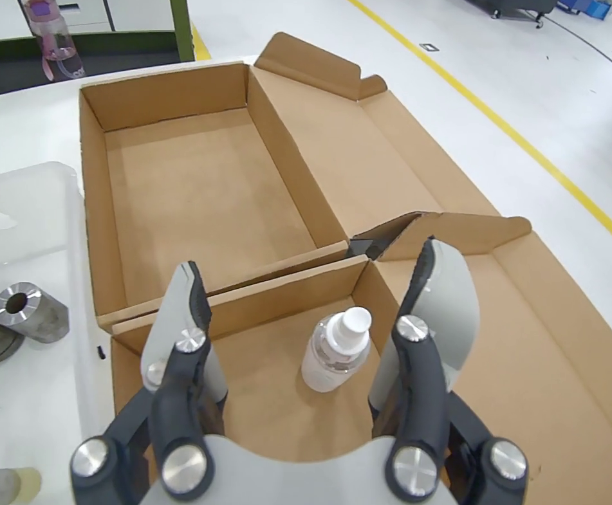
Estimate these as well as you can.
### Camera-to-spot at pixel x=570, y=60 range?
243.8 centimetres

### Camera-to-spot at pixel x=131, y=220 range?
35.0 centimetres

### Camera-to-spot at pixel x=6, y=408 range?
24.6 centimetres

